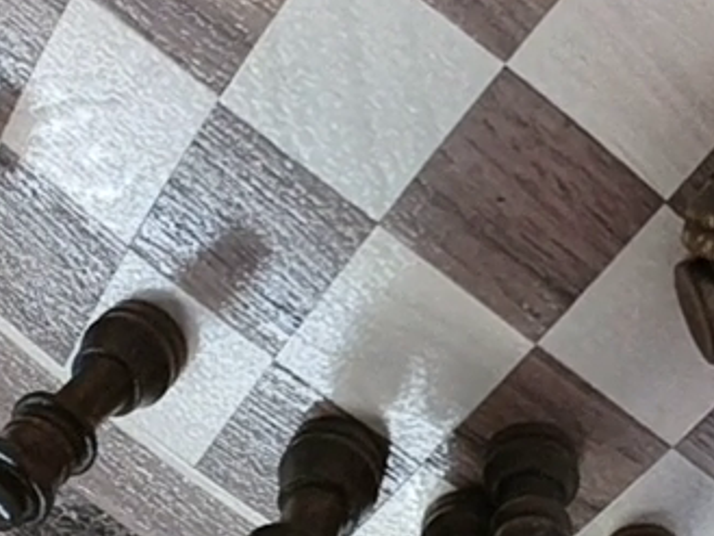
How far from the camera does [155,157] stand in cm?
11.4

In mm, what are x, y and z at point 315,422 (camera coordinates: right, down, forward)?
(-7, 26, 124)

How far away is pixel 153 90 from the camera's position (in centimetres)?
11.1

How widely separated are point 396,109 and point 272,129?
1.9 centimetres

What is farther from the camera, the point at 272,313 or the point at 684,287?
the point at 272,313

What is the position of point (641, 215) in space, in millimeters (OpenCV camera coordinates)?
(41, -8, 102)

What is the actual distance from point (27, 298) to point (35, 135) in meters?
0.03

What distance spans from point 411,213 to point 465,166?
0.01 m

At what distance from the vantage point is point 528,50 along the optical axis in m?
0.10

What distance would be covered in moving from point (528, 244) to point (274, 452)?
0.06 m

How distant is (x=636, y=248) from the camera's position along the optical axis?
0.342 feet

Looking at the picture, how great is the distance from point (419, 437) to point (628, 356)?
0.121 feet

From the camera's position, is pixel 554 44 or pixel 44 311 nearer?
pixel 554 44

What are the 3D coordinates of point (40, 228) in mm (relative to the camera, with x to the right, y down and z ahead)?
(-56, -7, 123)

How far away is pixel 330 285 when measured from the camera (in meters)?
0.12

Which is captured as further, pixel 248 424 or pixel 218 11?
pixel 248 424

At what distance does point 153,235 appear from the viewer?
0.12m

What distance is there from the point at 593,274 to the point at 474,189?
22mm

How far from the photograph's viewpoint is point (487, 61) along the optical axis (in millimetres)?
100

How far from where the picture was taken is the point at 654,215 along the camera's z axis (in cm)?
10.2

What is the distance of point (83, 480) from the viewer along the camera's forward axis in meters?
0.14
